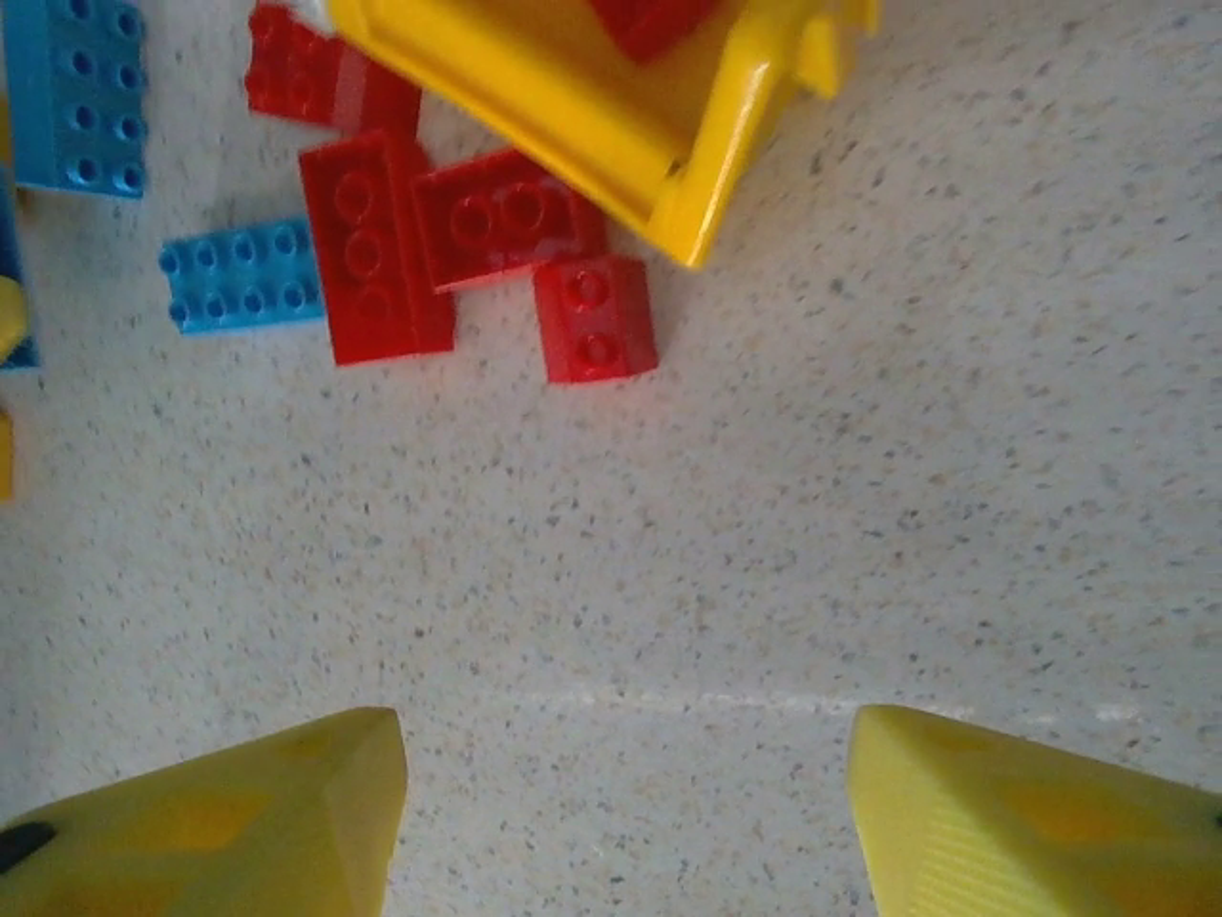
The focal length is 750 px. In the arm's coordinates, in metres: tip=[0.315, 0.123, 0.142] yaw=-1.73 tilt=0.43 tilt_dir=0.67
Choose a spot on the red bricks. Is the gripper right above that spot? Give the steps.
Red bricks: pixel (390, 249)
Going straight down, the gripper lands at: (771, 510)
Offset right in the picture ≈ -0.107 m
Offset up in the picture ≈ 0.076 m
Picture right, in the arm's axes = (cos(yaw), sin(yaw)) = (cos(-1.73), sin(-1.73)) = (-0.159, -0.987)
Picture up, in the arm's axes = (-sin(yaw), cos(yaw)) = (0.987, -0.159)
Move = offset right · picture right + offset up · picture up = -0.107 · (-0.159, -0.987) + 0.076 · (0.987, -0.159) = (0.092, 0.094) m
New position = tip + move = (0.315, 0.123) + (0.092, 0.094) = (0.407, 0.217) m
Length of the move = √(0.092² + 0.094²) = 0.132 m
Lined up (within 0.02 m)? 0.132 ≥ 0.02, so no
